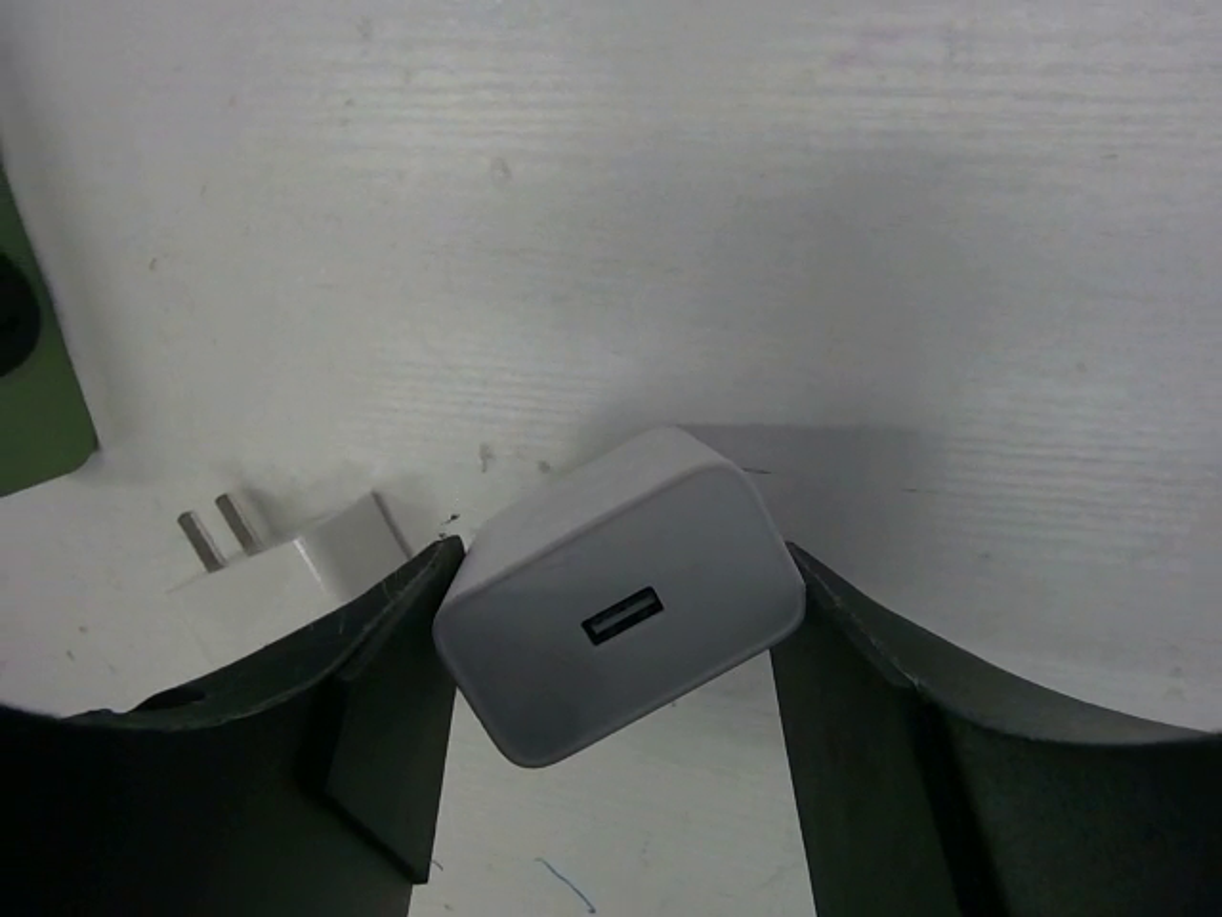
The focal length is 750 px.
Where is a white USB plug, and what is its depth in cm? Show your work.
Pixel: (264, 591)
Opposite edges: (180, 602), (377, 500)
Size in pixels = √((377 − 180)² + (602 − 500)²) = 222 px
Actual size ≈ 5.5 cm
Depth = focal length × actual size / size in pixels = 750 × 5.5 / 222 = 18.6 cm
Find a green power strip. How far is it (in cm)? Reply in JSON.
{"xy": [48, 438], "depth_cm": 20.6}
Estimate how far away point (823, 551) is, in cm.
16.5
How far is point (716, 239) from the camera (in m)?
0.15
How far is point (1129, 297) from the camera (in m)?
0.13
